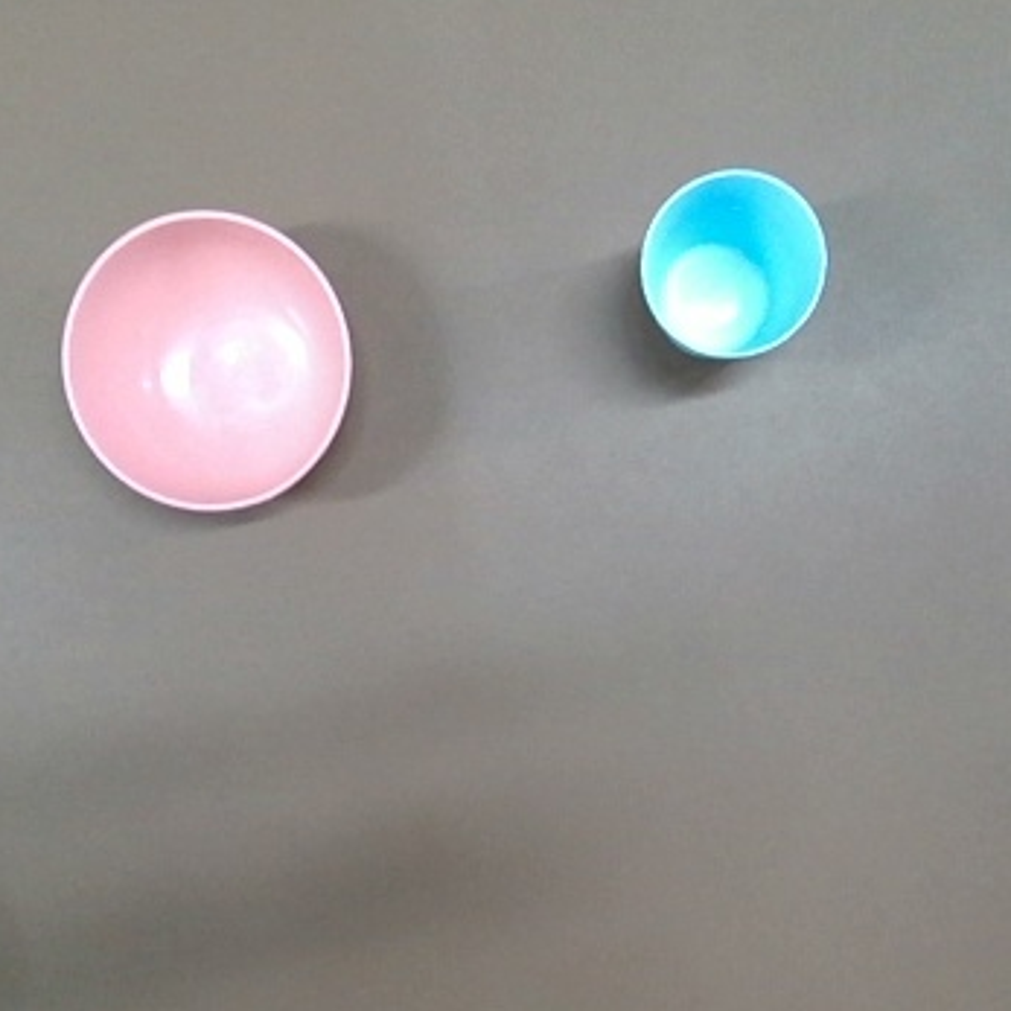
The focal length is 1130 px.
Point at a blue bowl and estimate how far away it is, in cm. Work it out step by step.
Position in the image: (732, 266)
Edges: (734, 170), (734, 356)
Span in pixels = 356 - 170 = 186 px
Real span ≈ 8.4 cm
Distance from the camera = focal length * real span / span in pixels = 1130 * 8.4 / 186 = 51.0 cm
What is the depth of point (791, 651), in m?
0.565
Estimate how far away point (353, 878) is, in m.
0.593
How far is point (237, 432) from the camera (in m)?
0.557
